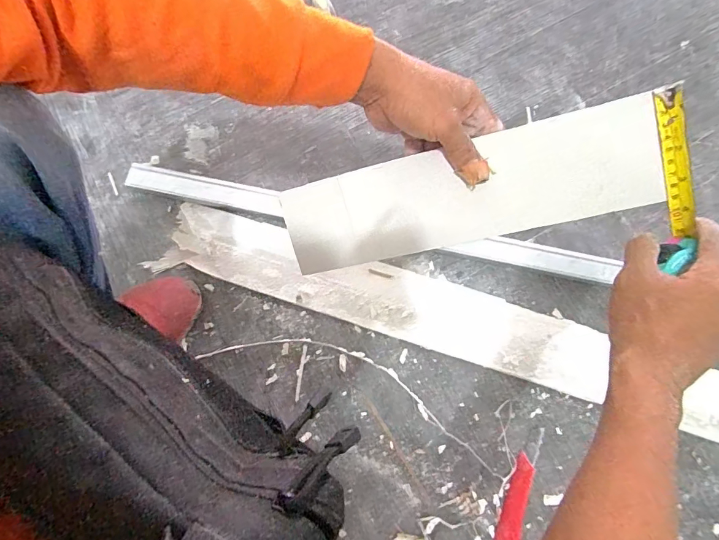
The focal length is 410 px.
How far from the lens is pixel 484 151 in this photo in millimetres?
367

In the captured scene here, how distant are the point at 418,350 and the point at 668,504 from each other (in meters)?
0.372

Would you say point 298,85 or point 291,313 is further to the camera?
point 291,313

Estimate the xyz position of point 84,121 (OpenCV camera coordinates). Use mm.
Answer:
(-445, -240, 663)

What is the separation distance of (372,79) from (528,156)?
0.488 ft

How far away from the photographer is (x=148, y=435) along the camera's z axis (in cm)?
17.5

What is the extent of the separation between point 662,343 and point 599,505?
0.397 feet

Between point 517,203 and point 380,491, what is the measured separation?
0.430 meters

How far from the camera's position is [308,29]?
28.7 centimetres

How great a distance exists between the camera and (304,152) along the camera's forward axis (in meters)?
0.662

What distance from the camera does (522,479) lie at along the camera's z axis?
55.7cm

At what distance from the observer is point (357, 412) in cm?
58.4

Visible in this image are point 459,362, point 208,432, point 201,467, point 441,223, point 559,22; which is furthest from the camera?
point 559,22

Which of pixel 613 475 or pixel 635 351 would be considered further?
pixel 635 351

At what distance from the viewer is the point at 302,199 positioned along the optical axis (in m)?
0.419

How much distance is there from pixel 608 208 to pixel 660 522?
0.771 ft

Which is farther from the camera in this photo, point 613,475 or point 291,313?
point 291,313

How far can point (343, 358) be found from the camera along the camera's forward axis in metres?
0.598

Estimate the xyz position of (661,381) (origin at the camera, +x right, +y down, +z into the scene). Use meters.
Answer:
(0.209, 0.077, 0.283)

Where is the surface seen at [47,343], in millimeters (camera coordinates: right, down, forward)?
(-138, 33, 182)

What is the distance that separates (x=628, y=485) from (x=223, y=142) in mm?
657

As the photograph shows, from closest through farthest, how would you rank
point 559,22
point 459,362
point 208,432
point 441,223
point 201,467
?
1. point 201,467
2. point 208,432
3. point 441,223
4. point 459,362
5. point 559,22

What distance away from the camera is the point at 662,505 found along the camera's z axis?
0.244m
